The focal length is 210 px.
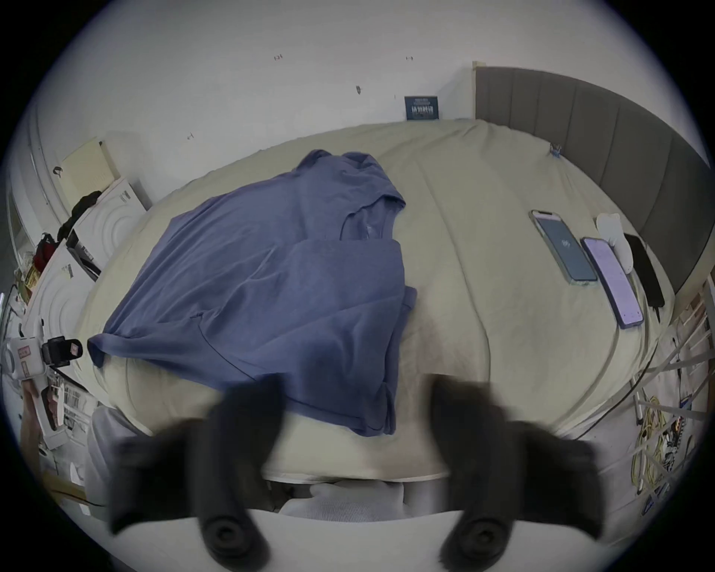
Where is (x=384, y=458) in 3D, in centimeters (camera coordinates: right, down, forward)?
(2.1, 13.2, 12.6)

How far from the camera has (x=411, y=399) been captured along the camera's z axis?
152 mm

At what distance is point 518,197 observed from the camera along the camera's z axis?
278 mm

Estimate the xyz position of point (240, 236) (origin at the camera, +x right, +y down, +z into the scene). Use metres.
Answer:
(-0.199, -0.084, 0.318)

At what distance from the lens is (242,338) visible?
0.742 feet

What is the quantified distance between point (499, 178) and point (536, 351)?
34.3 cm

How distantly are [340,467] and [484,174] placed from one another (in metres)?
0.492

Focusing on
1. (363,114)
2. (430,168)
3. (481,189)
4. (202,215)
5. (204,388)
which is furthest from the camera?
(363,114)

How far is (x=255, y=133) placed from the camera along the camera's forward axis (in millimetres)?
849

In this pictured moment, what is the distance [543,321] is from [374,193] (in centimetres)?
28.4

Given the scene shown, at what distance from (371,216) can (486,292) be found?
0.180 meters

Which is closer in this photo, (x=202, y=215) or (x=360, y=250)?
(x=360, y=250)

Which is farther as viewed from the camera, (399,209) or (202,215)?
(202,215)

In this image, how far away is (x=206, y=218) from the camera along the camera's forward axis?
0.402 meters

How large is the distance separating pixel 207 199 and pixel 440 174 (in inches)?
25.77

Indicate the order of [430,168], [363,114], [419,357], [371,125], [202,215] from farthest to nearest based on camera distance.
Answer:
[363,114], [371,125], [202,215], [430,168], [419,357]

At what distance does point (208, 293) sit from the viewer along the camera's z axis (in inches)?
10.09

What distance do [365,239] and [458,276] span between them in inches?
4.80

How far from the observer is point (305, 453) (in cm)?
13.7

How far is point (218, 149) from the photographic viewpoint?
87.5cm

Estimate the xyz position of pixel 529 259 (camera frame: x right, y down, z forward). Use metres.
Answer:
(0.215, -0.034, 0.207)

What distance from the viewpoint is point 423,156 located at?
402mm

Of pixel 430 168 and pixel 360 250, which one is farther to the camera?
pixel 430 168
